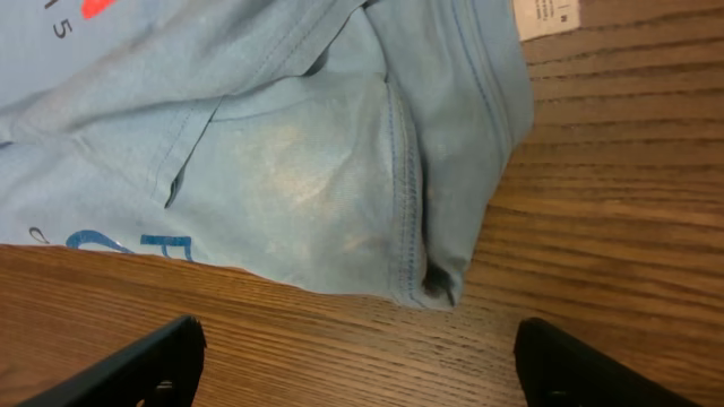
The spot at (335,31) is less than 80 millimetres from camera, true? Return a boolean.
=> false
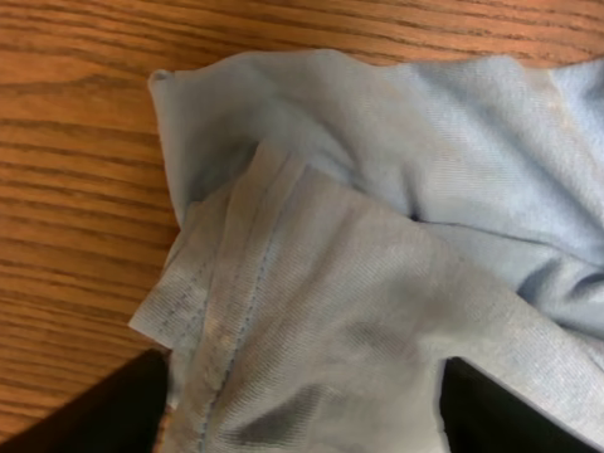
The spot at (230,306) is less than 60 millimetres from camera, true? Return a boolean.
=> false
